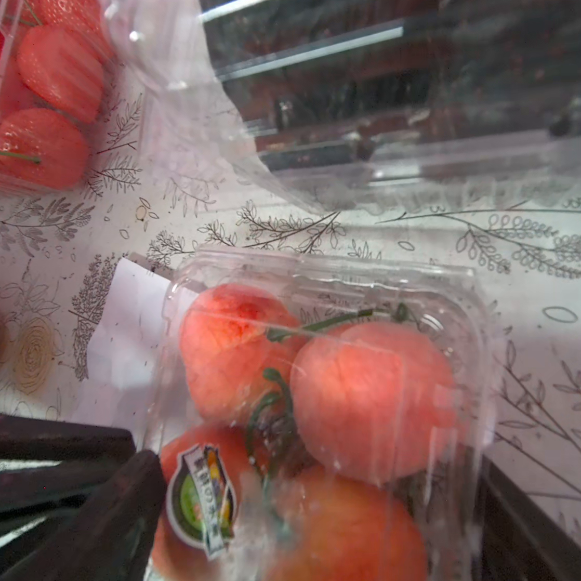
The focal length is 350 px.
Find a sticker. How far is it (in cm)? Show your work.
Position in the image: (202, 492)
Edges: (166, 502), (236, 502)
Apparent span = 236 − 166 = 70 px
Physical span ≈ 1.7 cm
Depth = focal length × physical span / apparent span = 350 × 1.7 / 70 = 8.5 cm
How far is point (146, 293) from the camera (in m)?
0.17
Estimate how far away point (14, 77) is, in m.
0.17
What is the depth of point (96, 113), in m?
0.20
